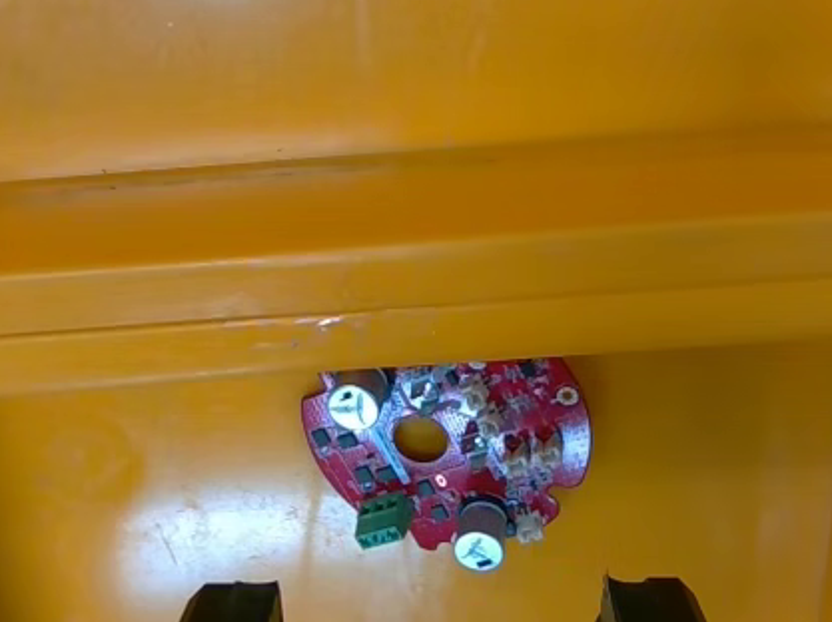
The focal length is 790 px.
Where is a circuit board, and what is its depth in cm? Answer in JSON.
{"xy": [511, 435], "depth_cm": 24.0}
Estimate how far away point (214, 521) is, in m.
0.27
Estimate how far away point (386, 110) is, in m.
0.22
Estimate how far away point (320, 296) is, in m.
0.17
